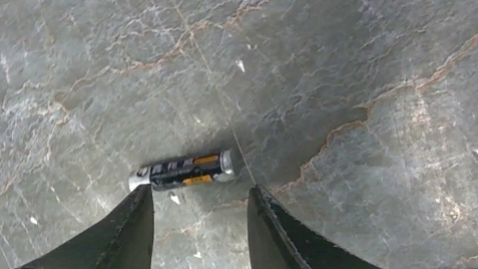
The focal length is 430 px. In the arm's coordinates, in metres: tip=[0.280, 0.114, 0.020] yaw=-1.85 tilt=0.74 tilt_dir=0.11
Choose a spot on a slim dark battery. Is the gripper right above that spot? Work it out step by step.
Slim dark battery: pixel (214, 167)
Going straight down, the gripper lands at: (205, 187)
Gap right in the image ~ 0.004 m
Gap up in the image ~ 0.008 m
Image right, in the arm's axes = (cos(yaw), sin(yaw)) = (cos(-1.85), sin(-1.85)) = (-0.276, -0.961)
Image up, in the arm's axes = (-sin(yaw), cos(yaw)) = (0.961, -0.276)
Move = gap right * image right + gap up * image up = 0.004 * (-0.276, -0.961) + 0.008 * (0.961, -0.276) = (0.007, -0.006) m
Goal = tip + move = (0.280, 0.114) + (0.007, -0.006) = (0.287, 0.108) m
Distance to move = sqrt(0.007**2 + (-0.006)**2) = 0.009 m
Lined up (within 0.02 m)? 0.009 < 0.02, so yes
